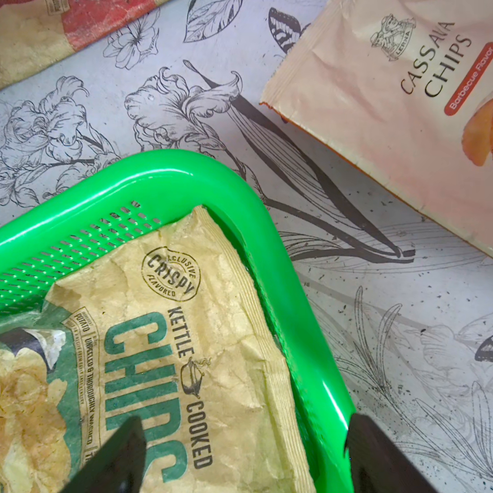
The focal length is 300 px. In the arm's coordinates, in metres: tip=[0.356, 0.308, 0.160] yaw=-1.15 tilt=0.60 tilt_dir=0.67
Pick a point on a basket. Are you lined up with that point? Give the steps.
Basket: at (1, 276)
Spot straight below the gripper: (277, 362)
Gap right in the image ≈ -0.169 m
Gap up in the image ≈ 0.053 m
Image right, in the arm's axes = (cos(yaw), sin(yaw)) = (cos(-1.15), sin(-1.15)) = (0.408, -0.913)
Image up, in the arm's axes = (-sin(yaw), cos(yaw)) = (0.913, 0.408)
Move = gap right * image right + gap up * image up = -0.169 * (0.408, -0.913) + 0.053 * (0.913, 0.408) = (-0.021, 0.176) m
New position = tip + move = (0.356, 0.308) + (-0.021, 0.176) = (0.335, 0.484) m
Length of the move = sqrt((-0.021)^2 + 0.176^2) = 0.177 m
Lined up (within 0.02 m)? 0.177 >= 0.02, so no
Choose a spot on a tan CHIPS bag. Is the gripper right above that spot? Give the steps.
Tan CHIPS bag: at (167, 352)
Spot straight below the gripper: (277, 362)
Gap right in the image ≈ -0.084 m
Gap up in the image ≈ 0.003 m
Image right, in the arm's axes = (cos(yaw), sin(yaw)) = (cos(-1.15), sin(-1.15)) = (0.408, -0.913)
Image up, in the arm's axes = (-sin(yaw), cos(yaw)) = (0.913, 0.408)
Move = gap right * image right + gap up * image up = -0.084 * (0.408, -0.913) + 0.003 * (0.913, 0.408) = (-0.032, 0.078) m
New position = tip + move = (0.356, 0.308) + (-0.032, 0.078) = (0.324, 0.386) m
Length of the move = sqrt((-0.032)^2 + 0.078^2) = 0.084 m
Lined up (within 0.02 m)? 0.084 >= 0.02, so no
